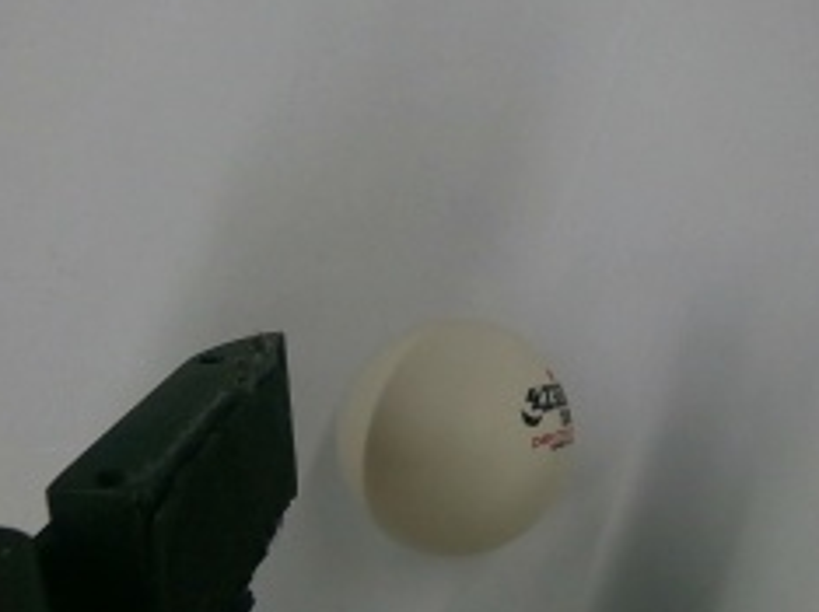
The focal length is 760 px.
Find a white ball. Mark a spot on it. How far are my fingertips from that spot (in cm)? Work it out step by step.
Where the fingertips would meet: at (579, 379), depth ≈ 11.4 cm
White ball: at (456, 417), depth ≈ 11.9 cm
Forward = object depth − fingertip depth = 11.9 − 11.4 = 0.5 cm
Right of the fingertips ≈ -1.9 cm
Down from the fingertips ≈ 0.6 cm
Total distance = √(forward² + right² + down²) = √(0.5² + (-1.9)² + 0.6²) = 2.1 cm
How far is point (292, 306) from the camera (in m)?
0.172
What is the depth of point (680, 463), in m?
0.149
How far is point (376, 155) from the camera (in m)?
0.178
